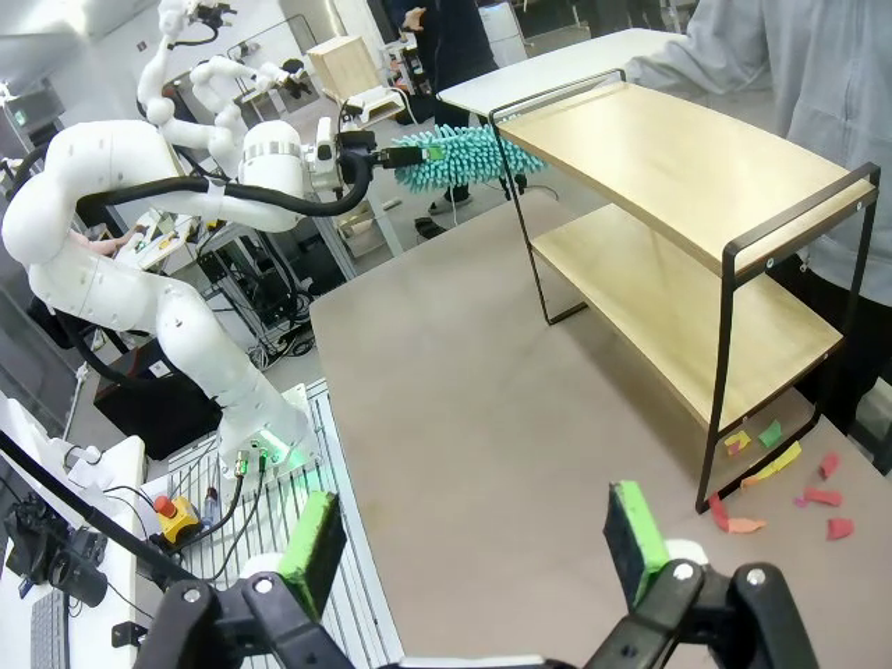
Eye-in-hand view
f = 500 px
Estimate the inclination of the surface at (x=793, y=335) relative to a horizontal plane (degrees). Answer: 0 deg
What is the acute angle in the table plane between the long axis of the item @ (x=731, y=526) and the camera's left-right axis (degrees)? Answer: 45 deg
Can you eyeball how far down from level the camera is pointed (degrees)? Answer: 40 deg
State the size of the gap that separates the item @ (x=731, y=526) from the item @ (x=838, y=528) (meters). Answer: 0.079 m
